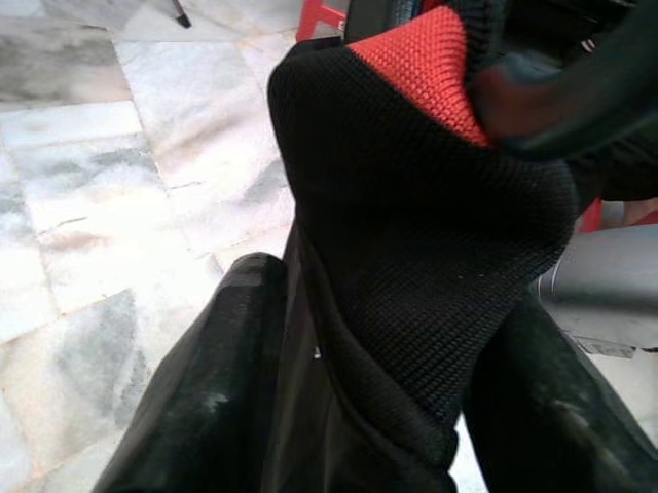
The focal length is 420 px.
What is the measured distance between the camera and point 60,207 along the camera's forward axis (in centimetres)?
88.2

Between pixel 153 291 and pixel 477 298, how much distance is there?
2.861 feet

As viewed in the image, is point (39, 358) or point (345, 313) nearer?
point (345, 313)

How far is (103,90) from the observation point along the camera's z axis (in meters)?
1.033

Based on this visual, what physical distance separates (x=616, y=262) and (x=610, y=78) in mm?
302

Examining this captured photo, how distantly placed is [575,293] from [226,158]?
85.3cm

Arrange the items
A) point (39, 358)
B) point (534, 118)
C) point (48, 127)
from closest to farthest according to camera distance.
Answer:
point (534, 118) < point (39, 358) < point (48, 127)

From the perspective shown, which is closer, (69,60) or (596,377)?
(596,377)

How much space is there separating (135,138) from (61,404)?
0.599 meters

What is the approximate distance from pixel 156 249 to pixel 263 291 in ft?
2.885

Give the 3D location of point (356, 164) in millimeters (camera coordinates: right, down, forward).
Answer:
(3, -12, 62)

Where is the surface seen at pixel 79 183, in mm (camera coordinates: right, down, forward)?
(-566, -139, 914)

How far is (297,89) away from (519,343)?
2.09 inches

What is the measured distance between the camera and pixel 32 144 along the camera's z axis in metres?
0.941

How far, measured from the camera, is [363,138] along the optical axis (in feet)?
0.196

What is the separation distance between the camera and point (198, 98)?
107.0 cm

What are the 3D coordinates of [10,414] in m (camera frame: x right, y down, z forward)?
(-0.556, 0.290, 0.707)

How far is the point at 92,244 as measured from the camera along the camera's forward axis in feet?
2.812

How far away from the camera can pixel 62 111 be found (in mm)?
990

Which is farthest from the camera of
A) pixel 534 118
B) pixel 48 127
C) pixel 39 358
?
pixel 48 127

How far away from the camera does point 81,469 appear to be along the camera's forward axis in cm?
68.9

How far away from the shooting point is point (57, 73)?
103.7 centimetres
